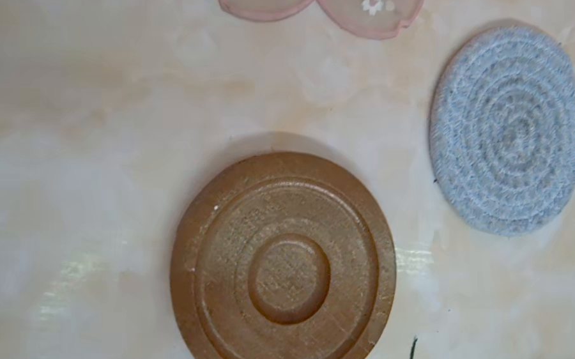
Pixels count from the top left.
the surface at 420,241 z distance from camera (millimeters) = 229
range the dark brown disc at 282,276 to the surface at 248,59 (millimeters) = 97
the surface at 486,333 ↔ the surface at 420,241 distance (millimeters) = 68
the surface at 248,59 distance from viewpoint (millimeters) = 206
